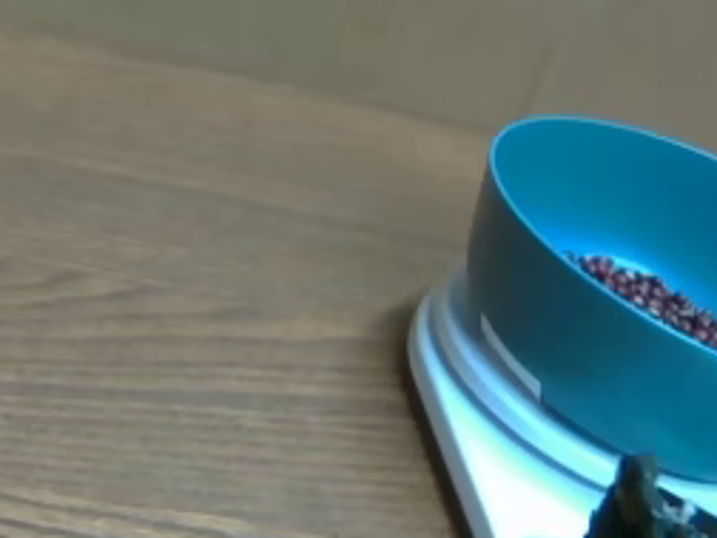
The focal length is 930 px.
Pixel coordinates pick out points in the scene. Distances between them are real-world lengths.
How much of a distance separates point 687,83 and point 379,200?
27.9 cm

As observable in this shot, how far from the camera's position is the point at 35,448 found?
303mm

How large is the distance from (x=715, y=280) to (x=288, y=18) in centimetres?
30.1

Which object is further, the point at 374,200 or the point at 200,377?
the point at 374,200

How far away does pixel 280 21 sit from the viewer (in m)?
0.601

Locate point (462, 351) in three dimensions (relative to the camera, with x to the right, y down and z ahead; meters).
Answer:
(0.037, 0.031, 0.373)

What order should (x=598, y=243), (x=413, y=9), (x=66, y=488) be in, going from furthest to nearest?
(x=413, y=9), (x=598, y=243), (x=66, y=488)

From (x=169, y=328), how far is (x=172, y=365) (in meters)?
0.024

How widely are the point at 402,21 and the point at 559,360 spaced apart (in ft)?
1.131

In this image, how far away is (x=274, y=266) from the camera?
44.5 cm

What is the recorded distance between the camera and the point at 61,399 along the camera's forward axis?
325 mm

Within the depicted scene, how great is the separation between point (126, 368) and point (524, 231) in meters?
0.154

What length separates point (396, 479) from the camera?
0.360m

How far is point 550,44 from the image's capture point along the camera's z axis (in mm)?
652

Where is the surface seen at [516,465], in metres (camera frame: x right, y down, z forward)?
(0.053, 0.069, 0.354)

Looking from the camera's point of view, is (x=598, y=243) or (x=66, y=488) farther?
(x=598, y=243)

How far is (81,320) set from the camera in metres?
0.362

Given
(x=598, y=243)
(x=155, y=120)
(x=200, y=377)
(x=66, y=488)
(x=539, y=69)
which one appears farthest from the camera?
(x=539, y=69)

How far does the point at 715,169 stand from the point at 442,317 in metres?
0.144

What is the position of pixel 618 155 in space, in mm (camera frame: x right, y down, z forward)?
(112, -52, 440)

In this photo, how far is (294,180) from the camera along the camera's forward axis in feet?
1.703

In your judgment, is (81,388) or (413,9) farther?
(413,9)

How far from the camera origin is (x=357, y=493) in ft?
1.132
